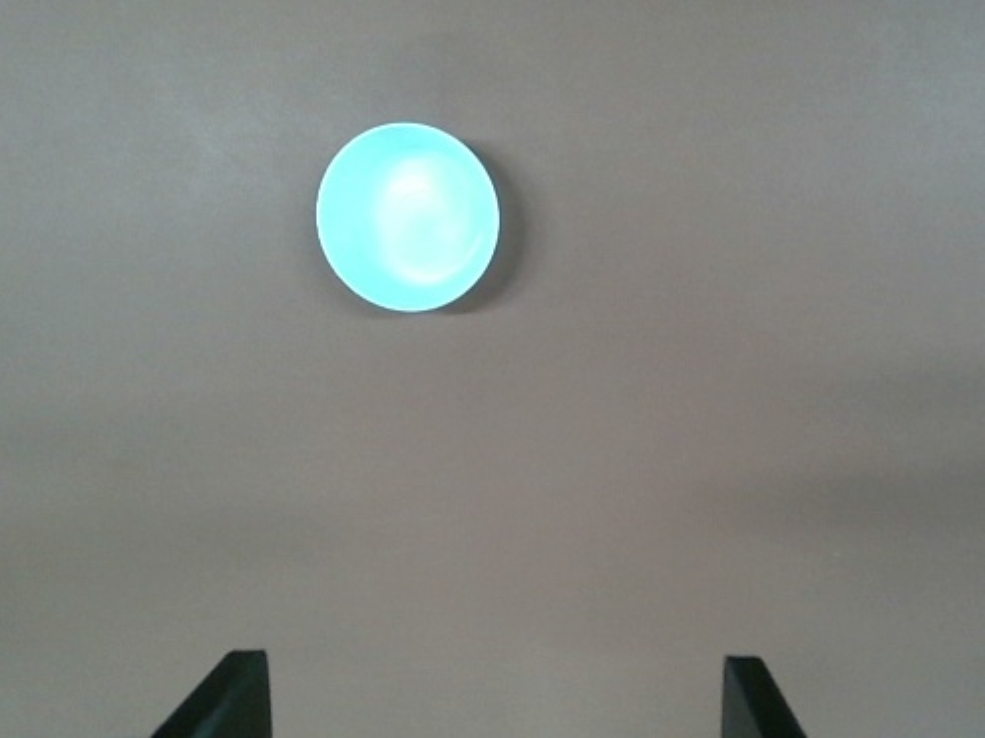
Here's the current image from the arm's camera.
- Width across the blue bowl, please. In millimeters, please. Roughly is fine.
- 120 millimeters
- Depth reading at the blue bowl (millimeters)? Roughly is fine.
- 530 millimeters
